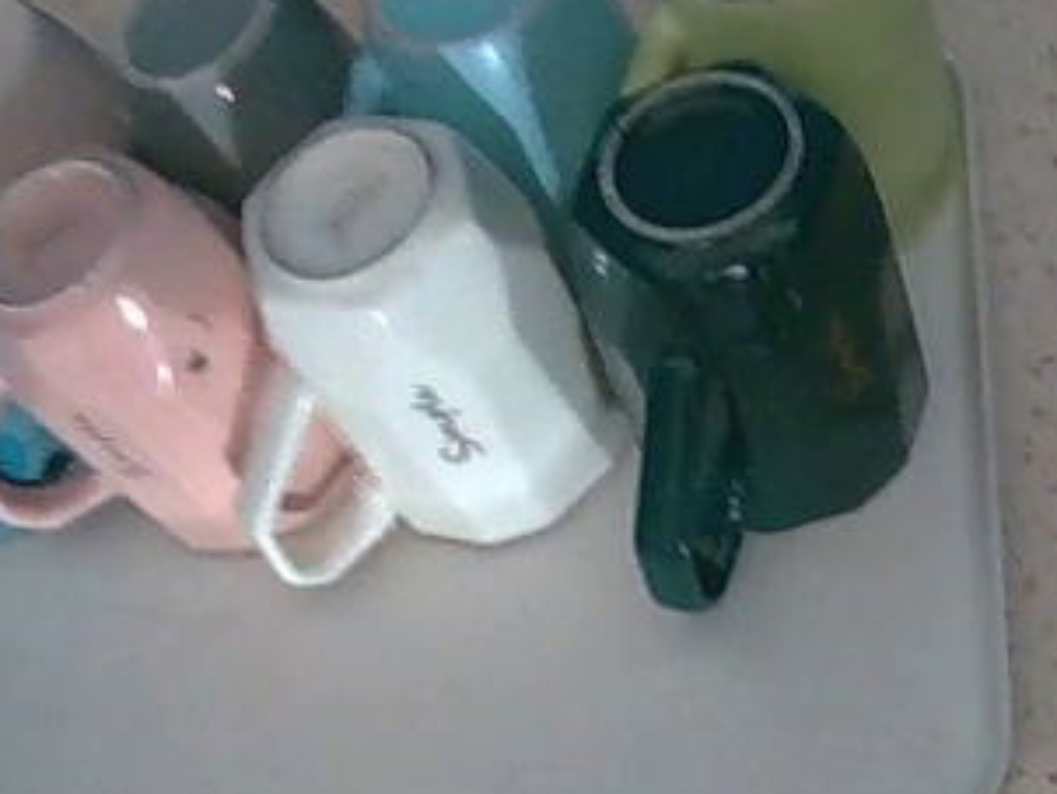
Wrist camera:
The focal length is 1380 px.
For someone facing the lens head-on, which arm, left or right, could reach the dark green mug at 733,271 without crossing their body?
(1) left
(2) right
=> 1
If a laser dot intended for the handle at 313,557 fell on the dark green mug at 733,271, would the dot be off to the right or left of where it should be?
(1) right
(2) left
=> 1
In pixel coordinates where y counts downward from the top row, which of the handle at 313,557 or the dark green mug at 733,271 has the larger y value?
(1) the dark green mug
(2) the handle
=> 2
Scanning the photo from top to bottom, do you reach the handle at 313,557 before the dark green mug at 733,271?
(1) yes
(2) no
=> 2
